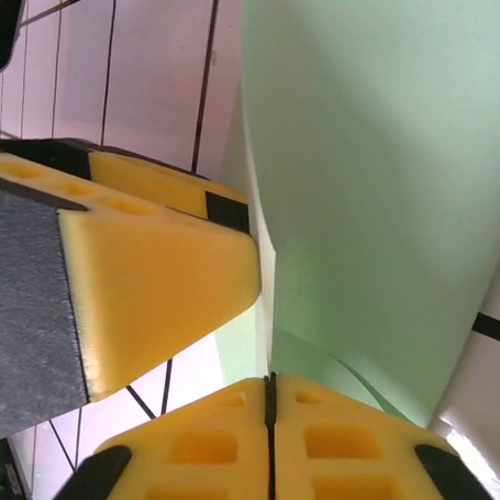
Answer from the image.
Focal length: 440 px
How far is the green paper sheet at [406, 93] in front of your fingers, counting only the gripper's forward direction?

3.5 centimeters

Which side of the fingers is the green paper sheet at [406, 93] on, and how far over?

right: 3.1 centimeters

